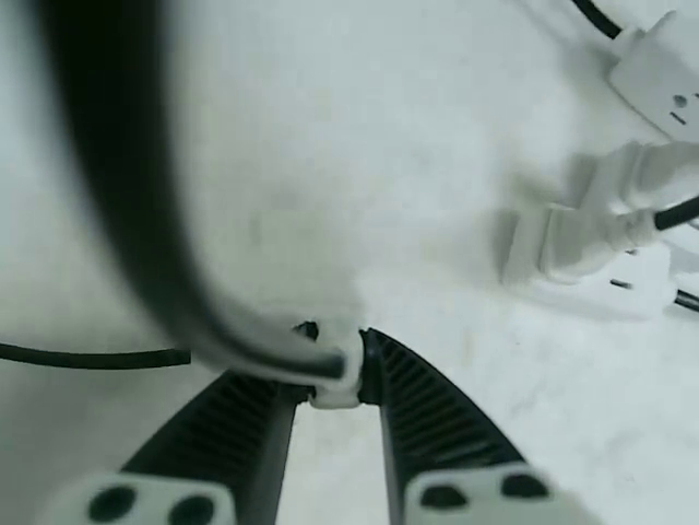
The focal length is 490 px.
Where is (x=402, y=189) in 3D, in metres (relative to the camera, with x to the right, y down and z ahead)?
(0.022, -0.024, 0.182)

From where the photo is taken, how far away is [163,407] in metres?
0.164

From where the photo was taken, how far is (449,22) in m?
0.193

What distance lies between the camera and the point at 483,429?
90 mm

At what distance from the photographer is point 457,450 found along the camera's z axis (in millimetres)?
85

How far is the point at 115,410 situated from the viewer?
162mm

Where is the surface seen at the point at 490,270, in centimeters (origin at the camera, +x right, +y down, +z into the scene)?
(5.4, 0.6, 18.1)

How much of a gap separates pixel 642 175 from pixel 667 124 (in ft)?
0.159

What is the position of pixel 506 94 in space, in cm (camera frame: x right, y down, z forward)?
(6.2, -6.1, 19.1)

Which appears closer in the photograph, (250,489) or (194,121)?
(250,489)

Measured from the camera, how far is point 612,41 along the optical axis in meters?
0.190

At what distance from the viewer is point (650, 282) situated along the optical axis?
0.167 m

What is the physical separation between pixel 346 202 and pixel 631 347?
11.7 cm

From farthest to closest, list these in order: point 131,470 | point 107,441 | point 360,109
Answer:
point 360,109 > point 107,441 > point 131,470

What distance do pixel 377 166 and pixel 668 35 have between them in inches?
4.20

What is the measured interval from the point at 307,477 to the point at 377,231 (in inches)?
3.42

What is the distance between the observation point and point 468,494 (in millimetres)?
73

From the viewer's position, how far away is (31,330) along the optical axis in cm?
16.3

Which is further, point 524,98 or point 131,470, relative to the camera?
point 524,98

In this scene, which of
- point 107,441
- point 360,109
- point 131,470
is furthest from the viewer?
point 360,109

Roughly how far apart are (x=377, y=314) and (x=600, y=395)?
8.6cm

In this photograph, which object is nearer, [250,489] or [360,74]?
[250,489]

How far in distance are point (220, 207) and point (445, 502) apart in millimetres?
129
